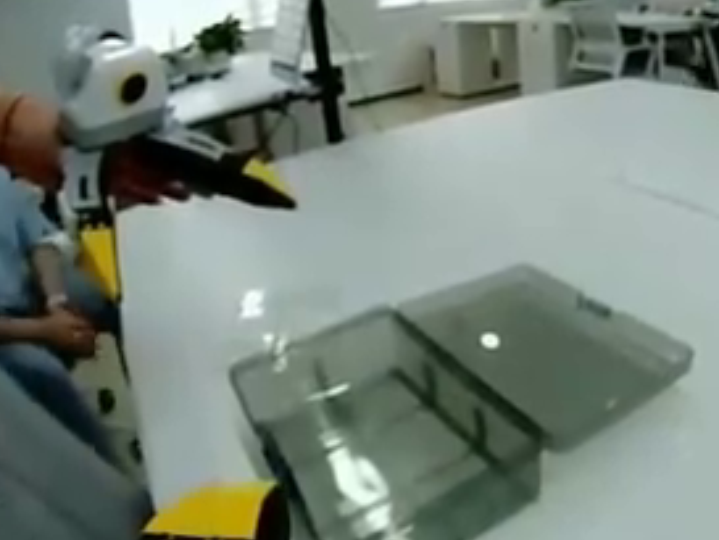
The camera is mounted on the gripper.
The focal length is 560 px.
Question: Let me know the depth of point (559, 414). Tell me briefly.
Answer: From the lens, point (559, 414) is about 10.7 in away.

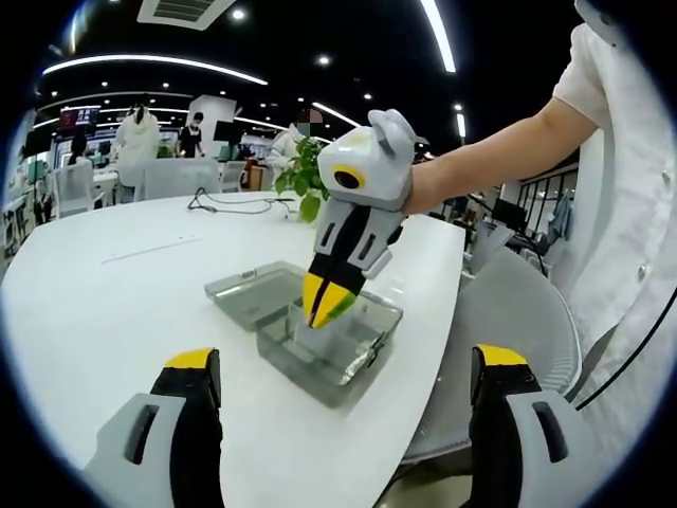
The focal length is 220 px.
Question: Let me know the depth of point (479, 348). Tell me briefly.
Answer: From the lens, point (479, 348) is about 3.7 in away.

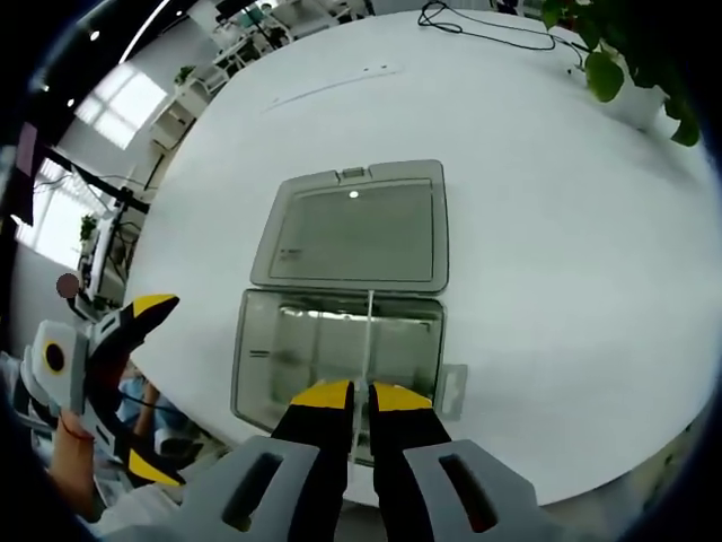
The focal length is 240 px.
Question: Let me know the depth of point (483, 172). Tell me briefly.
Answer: From the lens, point (483, 172) is about 7.6 in away.

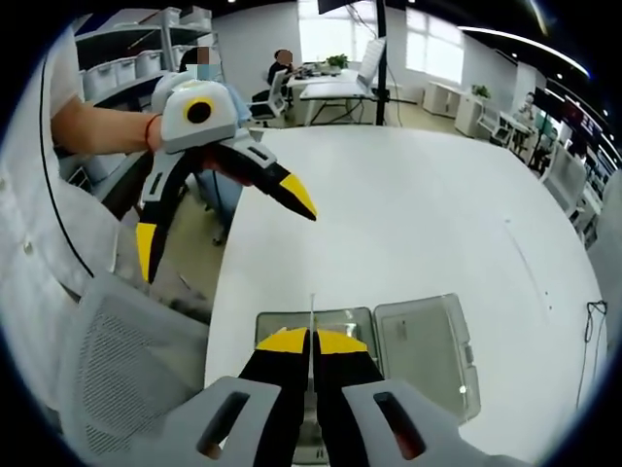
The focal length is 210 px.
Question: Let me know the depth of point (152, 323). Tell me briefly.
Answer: From the lens, point (152, 323) is about 6.4 in away.

